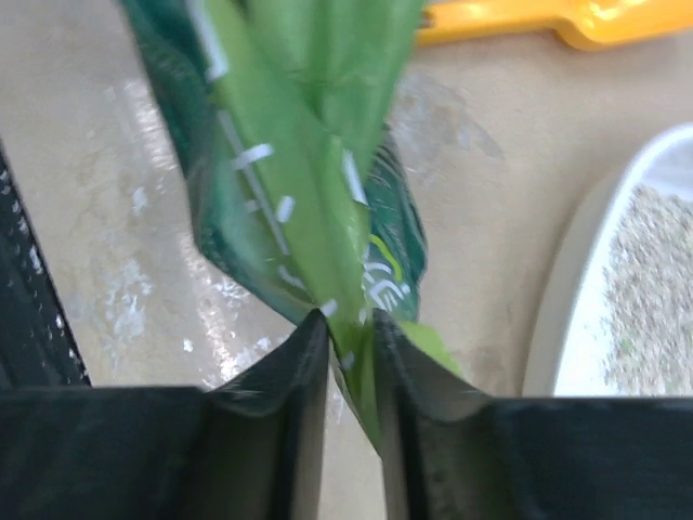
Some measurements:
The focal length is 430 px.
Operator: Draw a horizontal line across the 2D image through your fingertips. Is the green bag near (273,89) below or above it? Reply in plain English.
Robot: In the 2D image, the green bag near (273,89) is above the fingertips.
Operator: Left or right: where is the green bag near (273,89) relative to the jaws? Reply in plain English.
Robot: To center on the green bag, the arm must translate left.
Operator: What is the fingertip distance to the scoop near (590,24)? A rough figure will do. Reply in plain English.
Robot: The scoop near (590,24) sits 28 centimeters from the gripper's fingertips.
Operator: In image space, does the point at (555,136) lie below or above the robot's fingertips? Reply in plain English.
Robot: In the picture, the point at (555,136) is above the robot's fingertips.
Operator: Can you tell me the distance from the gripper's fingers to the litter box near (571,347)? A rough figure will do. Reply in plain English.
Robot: The distance separating the litter box from the fingertips is 18 centimeters.
